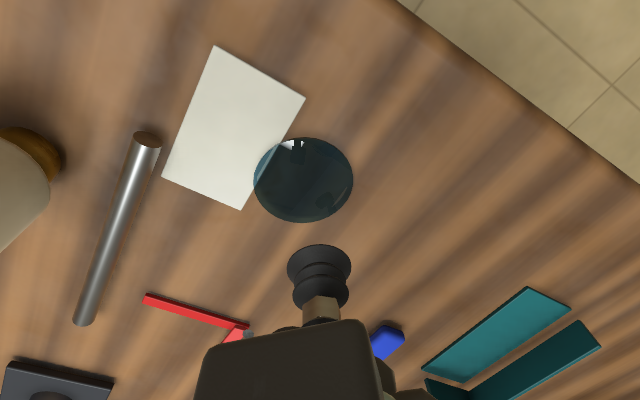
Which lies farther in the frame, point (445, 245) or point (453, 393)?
point (453, 393)

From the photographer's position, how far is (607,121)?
1.033 m

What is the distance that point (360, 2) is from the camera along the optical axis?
0.171 m

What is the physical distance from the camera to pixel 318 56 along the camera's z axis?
0.606ft

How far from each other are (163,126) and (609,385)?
0.537 metres

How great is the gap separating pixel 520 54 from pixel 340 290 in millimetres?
1038

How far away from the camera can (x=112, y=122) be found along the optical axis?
0.199 metres

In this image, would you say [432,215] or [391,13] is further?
[432,215]

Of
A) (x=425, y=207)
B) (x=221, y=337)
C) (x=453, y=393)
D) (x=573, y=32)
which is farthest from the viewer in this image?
(x=573, y=32)

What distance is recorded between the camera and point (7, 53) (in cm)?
17.7

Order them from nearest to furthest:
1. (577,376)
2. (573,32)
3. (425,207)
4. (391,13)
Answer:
1. (391,13)
2. (425,207)
3. (577,376)
4. (573,32)

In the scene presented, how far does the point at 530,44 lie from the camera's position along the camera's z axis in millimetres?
900

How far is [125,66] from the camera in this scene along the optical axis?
183 millimetres

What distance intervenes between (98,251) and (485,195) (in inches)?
10.55

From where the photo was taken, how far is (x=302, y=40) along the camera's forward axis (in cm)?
18.0

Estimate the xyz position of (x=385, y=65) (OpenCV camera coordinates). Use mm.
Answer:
(36, -74, 189)

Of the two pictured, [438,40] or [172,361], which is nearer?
[438,40]

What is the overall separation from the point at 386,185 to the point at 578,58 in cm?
101.9

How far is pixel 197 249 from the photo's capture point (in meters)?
0.256

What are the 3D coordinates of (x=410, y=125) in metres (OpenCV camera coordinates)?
(0.055, -0.045, 0.209)

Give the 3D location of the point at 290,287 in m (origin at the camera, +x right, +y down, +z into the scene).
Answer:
(-0.024, 0.072, 0.283)

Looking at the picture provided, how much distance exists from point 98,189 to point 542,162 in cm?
29.1

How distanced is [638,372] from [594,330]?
0.396 feet
